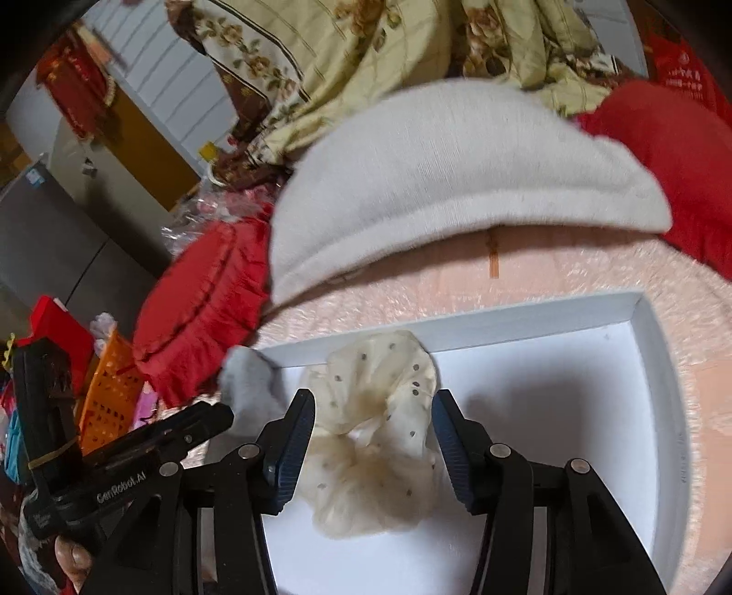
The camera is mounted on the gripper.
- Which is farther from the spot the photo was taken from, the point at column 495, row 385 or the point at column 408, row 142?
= point at column 408, row 142
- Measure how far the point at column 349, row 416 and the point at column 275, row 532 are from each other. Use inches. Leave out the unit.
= 4.9
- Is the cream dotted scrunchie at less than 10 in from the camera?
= Yes
